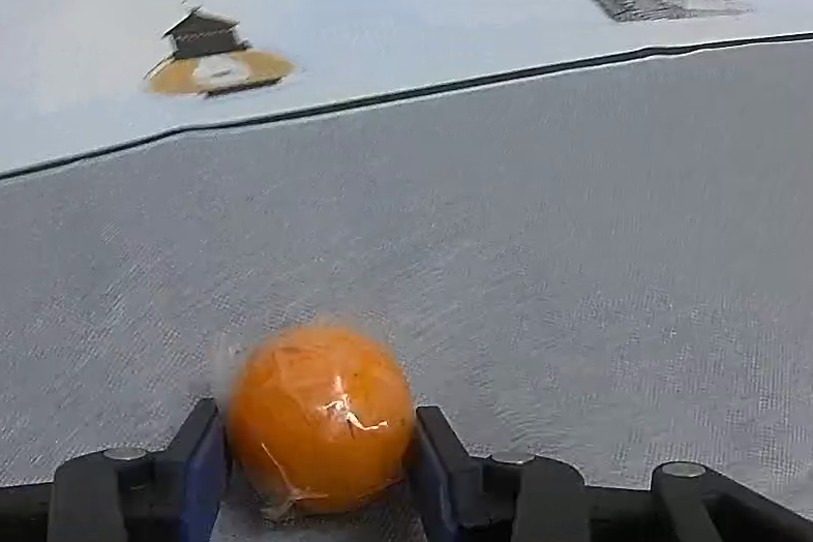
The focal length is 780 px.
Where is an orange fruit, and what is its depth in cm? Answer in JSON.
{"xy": [320, 421], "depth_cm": 12.5}
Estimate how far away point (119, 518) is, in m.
0.081
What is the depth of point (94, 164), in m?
0.249
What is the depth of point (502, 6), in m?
0.358
